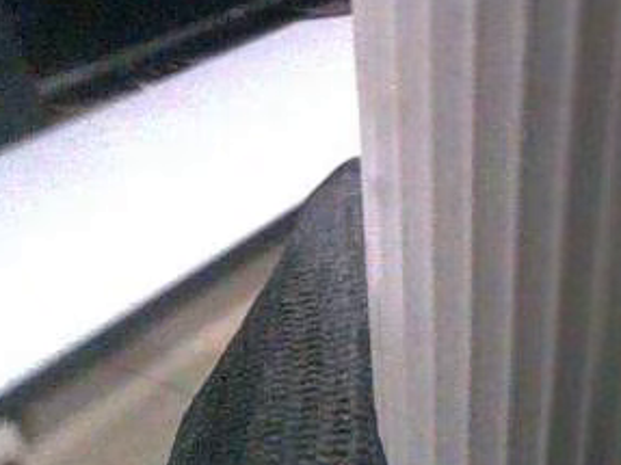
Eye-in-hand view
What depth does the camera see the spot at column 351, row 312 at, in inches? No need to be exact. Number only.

3

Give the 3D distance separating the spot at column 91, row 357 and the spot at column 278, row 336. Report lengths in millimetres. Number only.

588

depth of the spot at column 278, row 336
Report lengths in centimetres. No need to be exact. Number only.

7

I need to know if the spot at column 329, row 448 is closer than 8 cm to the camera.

yes

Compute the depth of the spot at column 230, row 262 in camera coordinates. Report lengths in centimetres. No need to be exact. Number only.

69

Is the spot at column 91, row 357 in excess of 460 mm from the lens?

yes

